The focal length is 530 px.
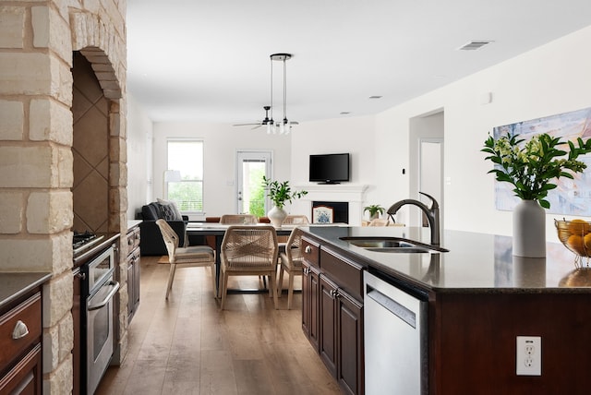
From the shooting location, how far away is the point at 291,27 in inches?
197

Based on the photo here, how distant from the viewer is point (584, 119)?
5.08 metres

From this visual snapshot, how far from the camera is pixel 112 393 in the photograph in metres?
2.89

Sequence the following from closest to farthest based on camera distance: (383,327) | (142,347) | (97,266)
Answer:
(383,327)
(97,266)
(142,347)

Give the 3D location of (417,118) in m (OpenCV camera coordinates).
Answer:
(2.13, -1.37, 9.22)

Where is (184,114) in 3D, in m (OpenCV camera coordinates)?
(-2.31, -1.71, 11.00)

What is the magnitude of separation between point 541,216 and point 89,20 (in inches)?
84.5

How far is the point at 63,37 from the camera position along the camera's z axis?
2055mm

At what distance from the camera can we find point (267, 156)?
12.5 m

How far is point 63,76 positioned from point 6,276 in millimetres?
782

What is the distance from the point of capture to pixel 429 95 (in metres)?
8.46

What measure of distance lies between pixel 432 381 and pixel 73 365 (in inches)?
61.8

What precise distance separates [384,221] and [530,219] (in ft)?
12.6

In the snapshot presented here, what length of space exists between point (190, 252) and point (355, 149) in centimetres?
638

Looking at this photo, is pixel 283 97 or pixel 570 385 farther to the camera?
pixel 283 97

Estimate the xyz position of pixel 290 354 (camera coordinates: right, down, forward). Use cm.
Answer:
(-3, 107, 361)

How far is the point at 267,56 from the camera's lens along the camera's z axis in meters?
6.13

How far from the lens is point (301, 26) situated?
196 inches

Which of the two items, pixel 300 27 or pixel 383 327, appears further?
pixel 300 27

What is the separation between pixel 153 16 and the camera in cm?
466

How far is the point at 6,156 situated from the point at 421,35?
14.2ft

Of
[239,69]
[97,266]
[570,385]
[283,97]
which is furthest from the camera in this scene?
[283,97]

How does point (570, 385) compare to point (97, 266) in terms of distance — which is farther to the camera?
point (97, 266)
